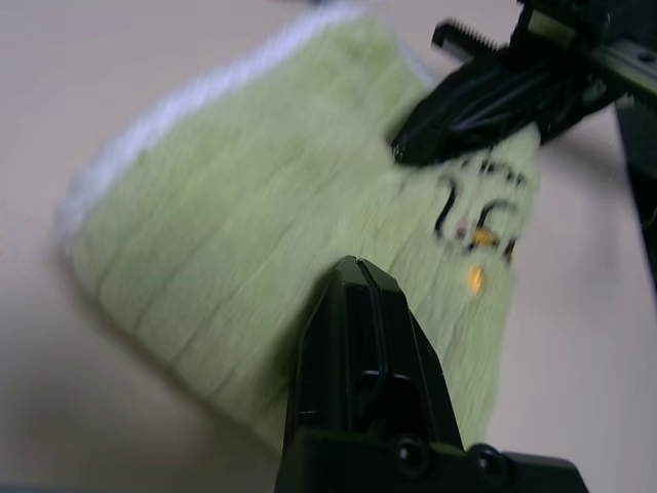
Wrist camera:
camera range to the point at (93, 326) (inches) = 5.4
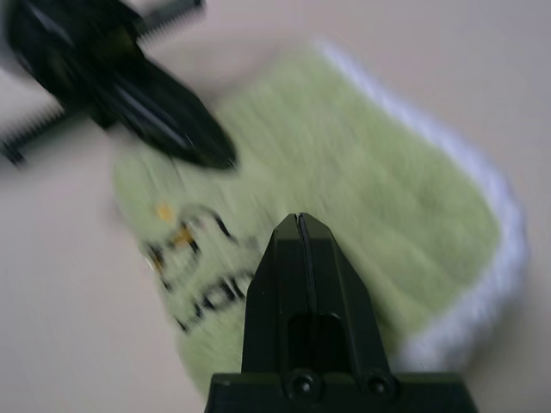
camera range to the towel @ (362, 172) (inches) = 5.8
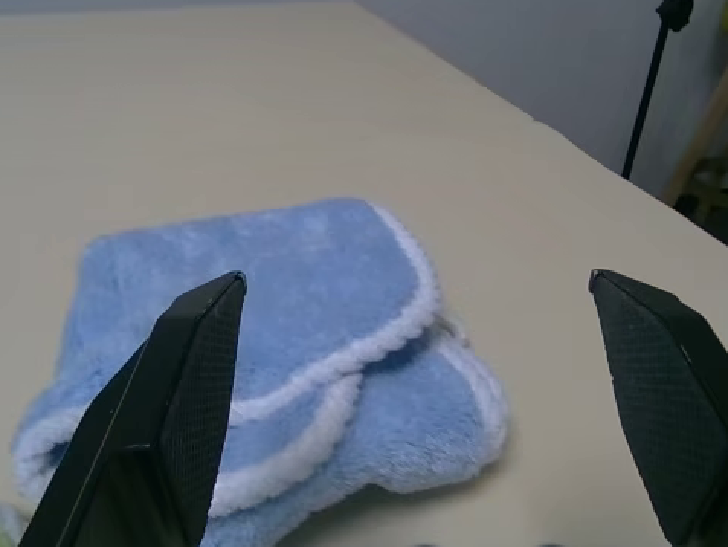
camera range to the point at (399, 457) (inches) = 7.5
